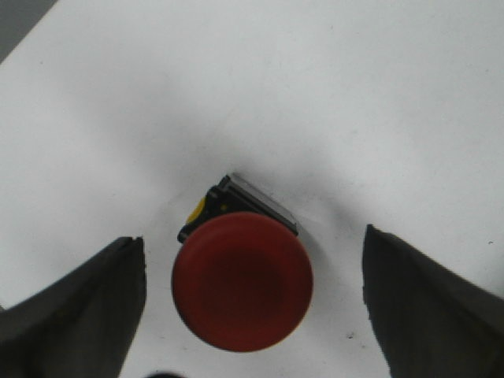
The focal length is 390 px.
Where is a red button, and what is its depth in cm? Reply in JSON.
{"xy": [242, 279], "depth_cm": 10.5}
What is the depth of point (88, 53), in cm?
17.1
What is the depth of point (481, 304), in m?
0.075
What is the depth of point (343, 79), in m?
0.174
